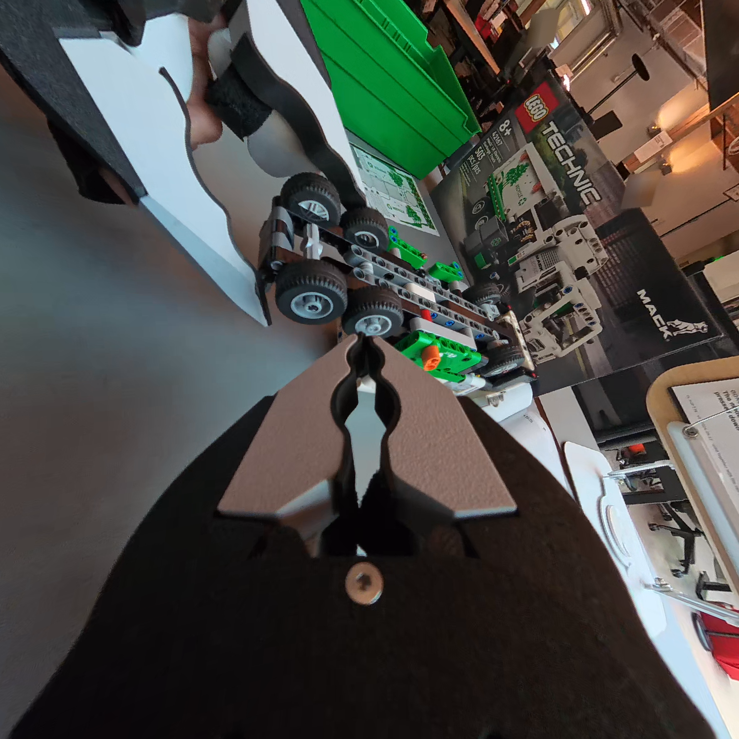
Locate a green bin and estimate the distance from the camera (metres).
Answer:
[392,79], 0.355 metres

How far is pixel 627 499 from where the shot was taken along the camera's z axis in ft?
5.386

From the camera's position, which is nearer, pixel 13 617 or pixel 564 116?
pixel 13 617

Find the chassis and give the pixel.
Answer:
[400, 288]

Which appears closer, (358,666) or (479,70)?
(358,666)

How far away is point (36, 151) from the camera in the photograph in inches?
6.45

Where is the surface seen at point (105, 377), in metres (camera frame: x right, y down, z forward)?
(-0.123, 0.004, 0.145)

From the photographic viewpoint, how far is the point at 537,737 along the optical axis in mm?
36

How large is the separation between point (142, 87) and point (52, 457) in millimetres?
139

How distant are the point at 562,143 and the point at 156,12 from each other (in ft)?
1.372

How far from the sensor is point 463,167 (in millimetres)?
451

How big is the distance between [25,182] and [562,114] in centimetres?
49.2

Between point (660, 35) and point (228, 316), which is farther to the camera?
point (660, 35)

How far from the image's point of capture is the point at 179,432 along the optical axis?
0.154 meters

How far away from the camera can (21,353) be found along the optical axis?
13.0 cm

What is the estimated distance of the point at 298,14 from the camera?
13.0 cm

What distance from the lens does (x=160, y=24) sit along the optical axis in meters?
0.111

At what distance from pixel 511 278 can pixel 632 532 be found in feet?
1.346

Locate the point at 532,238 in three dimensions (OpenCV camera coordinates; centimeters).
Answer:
(20.5, -16.5, 39.0)
